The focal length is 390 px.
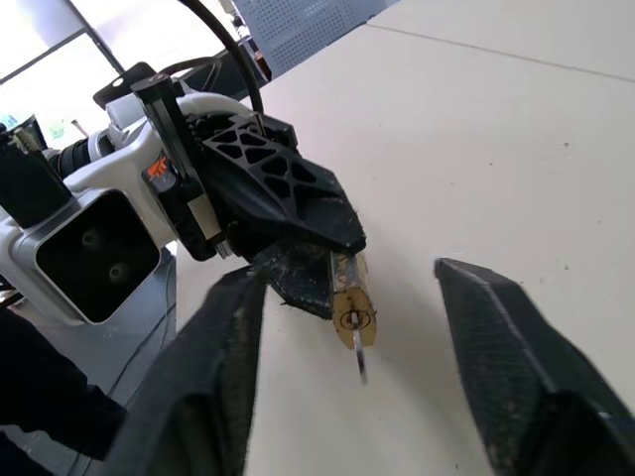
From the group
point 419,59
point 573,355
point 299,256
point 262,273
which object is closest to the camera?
point 573,355

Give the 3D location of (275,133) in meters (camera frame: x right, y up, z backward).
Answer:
(-0.016, 0.042, -0.157)

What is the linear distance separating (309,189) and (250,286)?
0.137 feet

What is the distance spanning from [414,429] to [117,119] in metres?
0.23

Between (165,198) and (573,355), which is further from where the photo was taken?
(165,198)

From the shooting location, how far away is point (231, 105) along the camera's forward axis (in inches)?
6.76

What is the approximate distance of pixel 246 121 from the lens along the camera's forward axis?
0.15 meters

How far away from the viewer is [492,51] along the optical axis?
0.40m

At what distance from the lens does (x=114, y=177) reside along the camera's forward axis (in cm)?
15.1

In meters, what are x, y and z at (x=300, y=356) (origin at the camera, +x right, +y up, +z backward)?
(-0.009, -0.072, -0.238)

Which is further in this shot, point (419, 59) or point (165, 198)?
point (419, 59)

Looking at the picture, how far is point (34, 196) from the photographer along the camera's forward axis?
132 millimetres

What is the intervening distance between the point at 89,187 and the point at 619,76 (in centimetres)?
34.9

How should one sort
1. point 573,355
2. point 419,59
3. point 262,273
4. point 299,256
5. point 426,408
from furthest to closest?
point 419,59, point 426,408, point 299,256, point 262,273, point 573,355

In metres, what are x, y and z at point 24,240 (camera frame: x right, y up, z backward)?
(-0.098, -0.001, -0.129)

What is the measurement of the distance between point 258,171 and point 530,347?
89mm

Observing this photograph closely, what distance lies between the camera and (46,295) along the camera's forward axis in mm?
135

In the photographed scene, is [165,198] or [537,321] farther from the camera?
[165,198]

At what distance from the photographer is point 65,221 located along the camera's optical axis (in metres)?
0.13

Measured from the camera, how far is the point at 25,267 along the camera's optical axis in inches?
5.05

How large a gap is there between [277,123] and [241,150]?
3.6cm

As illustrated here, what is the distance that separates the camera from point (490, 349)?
0.236ft

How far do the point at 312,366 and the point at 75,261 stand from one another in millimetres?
141
